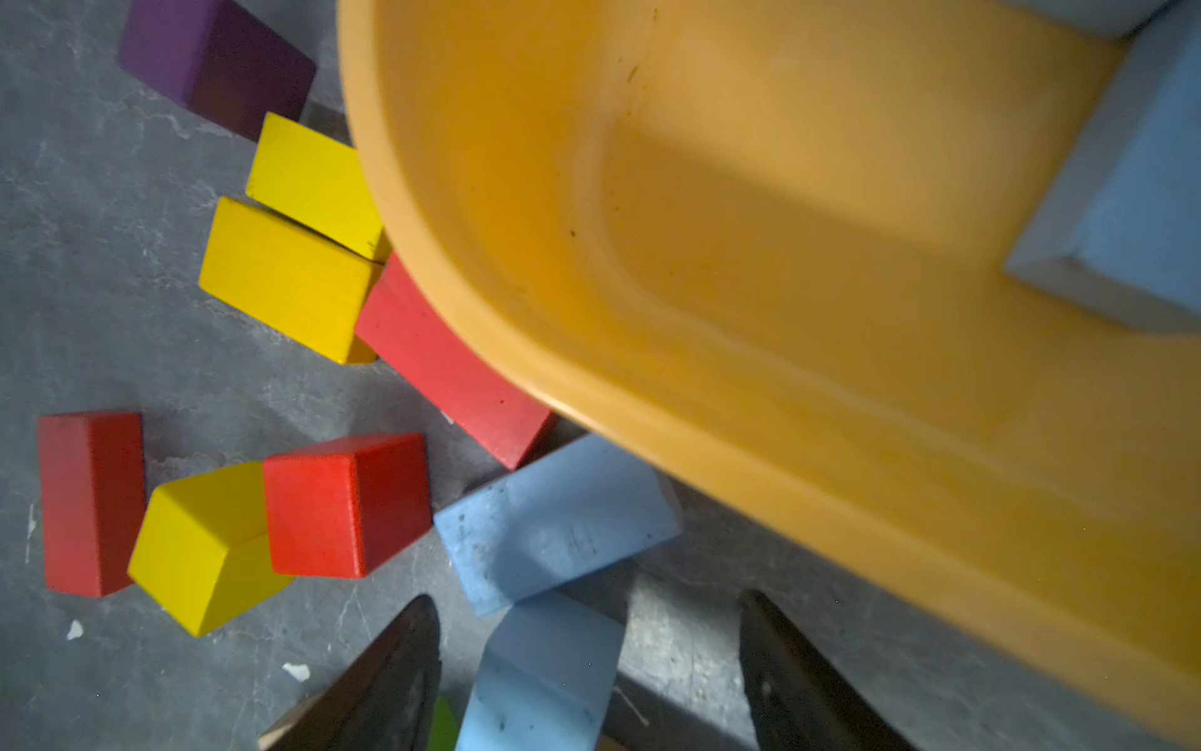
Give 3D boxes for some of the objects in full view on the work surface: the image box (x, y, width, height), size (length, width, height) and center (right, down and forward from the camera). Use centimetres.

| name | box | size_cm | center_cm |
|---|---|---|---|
| red block | [263, 434, 169, 144] | [3.0, 3.0, 2.9] | [-6.7, 3.1, 11.7] |

